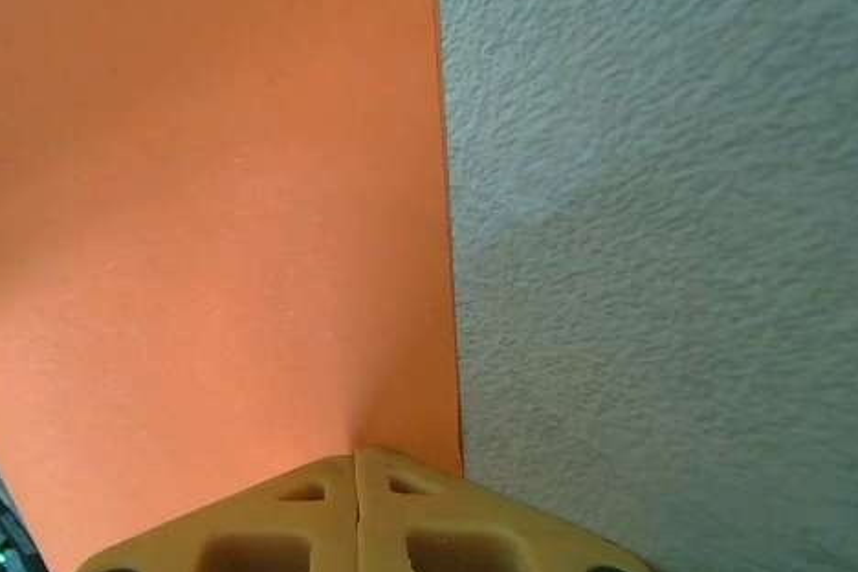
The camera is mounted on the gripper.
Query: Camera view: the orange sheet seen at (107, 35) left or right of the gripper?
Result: Left
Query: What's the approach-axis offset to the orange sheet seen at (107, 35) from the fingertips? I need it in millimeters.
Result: 19 mm
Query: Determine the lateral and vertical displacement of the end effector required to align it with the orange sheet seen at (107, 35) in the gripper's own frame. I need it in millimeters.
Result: 32 mm left and 54 mm up
